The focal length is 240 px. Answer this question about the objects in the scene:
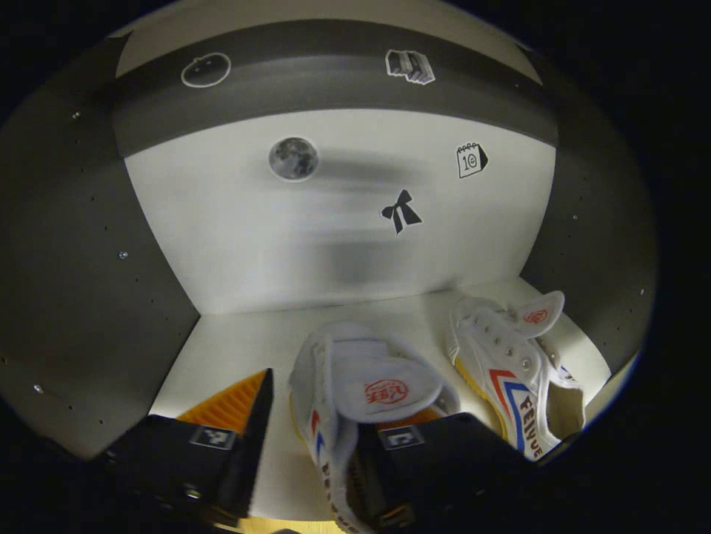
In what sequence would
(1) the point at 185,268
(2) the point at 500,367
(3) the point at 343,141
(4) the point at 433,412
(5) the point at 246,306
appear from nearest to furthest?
(4) the point at 433,412 → (2) the point at 500,367 → (3) the point at 343,141 → (1) the point at 185,268 → (5) the point at 246,306

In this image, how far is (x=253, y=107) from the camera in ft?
0.405

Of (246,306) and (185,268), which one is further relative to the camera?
(246,306)

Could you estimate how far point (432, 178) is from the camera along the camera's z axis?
0.637ft

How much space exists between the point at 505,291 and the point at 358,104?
316mm

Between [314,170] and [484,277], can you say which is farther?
[484,277]

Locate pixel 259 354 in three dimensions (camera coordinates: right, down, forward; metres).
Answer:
(-0.092, 0.099, 0.205)

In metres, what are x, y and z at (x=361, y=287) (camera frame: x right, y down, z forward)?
(0.007, 0.026, 0.267)

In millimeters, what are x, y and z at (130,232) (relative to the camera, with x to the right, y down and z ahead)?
(-193, -36, 134)

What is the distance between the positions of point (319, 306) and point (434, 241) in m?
0.156

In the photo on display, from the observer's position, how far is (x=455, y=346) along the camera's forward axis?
0.186 meters

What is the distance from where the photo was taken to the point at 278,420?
0.462ft

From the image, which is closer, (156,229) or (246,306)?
(156,229)

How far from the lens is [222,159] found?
0.145 meters

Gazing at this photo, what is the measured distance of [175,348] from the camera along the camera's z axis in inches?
7.24

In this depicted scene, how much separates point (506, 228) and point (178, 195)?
35.9 cm

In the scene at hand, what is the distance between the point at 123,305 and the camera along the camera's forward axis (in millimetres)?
120

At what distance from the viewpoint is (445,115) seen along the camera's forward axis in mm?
154

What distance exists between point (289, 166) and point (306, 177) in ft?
0.056

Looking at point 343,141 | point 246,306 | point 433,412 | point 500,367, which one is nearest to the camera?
point 433,412

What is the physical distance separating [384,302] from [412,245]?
3.58 inches

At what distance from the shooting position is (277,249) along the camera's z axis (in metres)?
0.212

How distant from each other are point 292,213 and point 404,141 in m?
0.118
